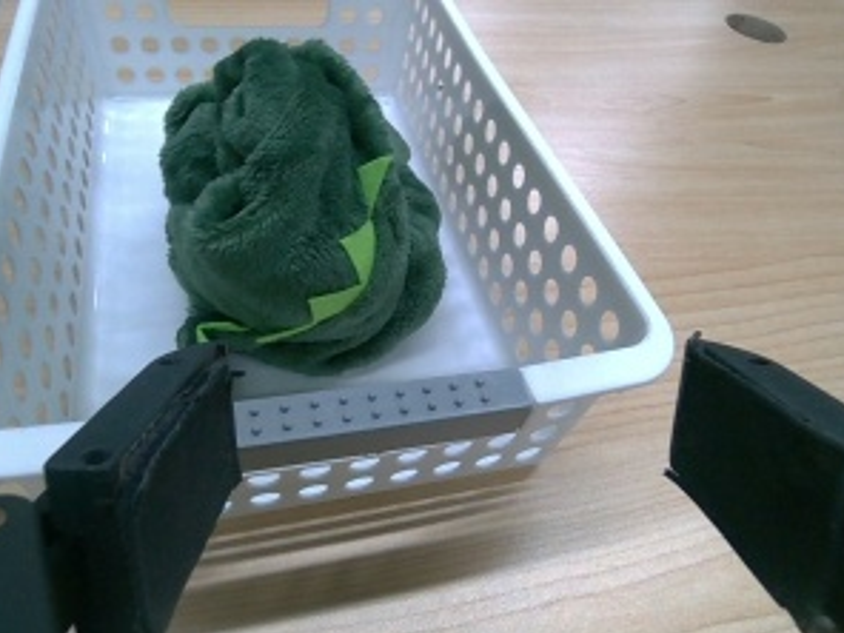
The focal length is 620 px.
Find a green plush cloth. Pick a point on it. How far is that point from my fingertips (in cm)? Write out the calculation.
Where the fingertips would meet: at (443, 383), depth ≈ 11.4 cm
Green plush cloth: at (303, 218), depth ≈ 16.1 cm
Forward = object depth − fingertip depth = 16.1 − 11.4 = 4.7 cm
Right of the fingertips ≈ -3.2 cm
Down from the fingertips ≈ -4.0 cm
Distance = √(forward² + right² + down²) = √(4.7² + (-3.2)² + (-4.0)²) = 7.0 cm
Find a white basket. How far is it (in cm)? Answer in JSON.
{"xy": [548, 332], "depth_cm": 21.0}
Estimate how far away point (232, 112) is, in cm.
17.3
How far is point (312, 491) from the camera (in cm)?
18.6
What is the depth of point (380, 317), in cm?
20.6
